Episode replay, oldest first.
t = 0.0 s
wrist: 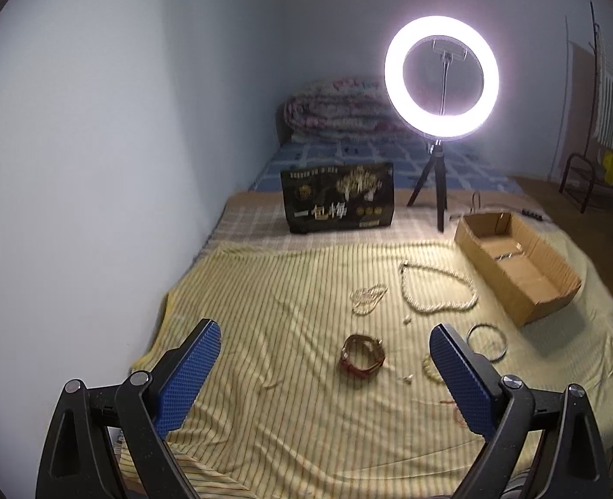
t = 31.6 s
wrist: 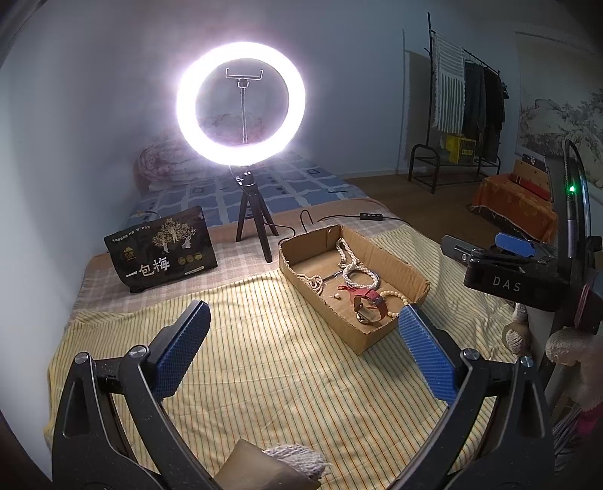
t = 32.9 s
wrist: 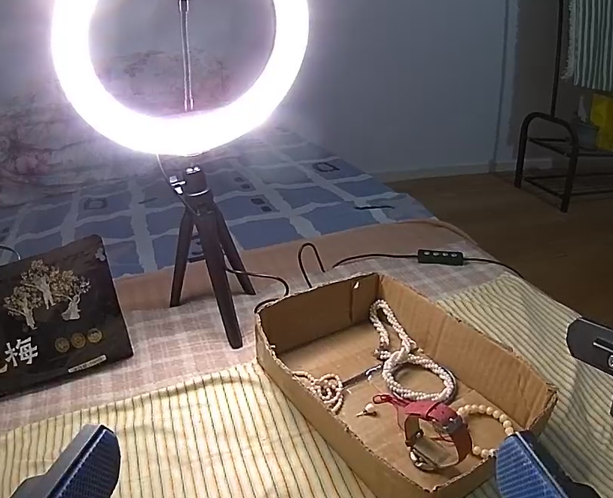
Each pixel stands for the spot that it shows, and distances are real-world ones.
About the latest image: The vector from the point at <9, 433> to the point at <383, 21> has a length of seventy-six inches.
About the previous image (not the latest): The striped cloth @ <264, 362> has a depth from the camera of twelve inches.
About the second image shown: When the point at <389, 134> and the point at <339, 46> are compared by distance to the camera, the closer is the point at <339, 46>.
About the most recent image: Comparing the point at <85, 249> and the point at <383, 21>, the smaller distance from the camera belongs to the point at <85, 249>.
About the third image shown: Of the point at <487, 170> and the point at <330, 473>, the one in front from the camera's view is the point at <330, 473>.
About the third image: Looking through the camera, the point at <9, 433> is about fourteen inches away.
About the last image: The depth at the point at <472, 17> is seventy-four inches.
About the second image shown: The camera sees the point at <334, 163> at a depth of seventy-eight inches.
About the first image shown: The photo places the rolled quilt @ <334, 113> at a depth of forty-five inches.
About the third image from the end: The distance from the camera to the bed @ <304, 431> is ten inches.
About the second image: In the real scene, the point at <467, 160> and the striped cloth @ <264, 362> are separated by ninety-nine inches, point to point.
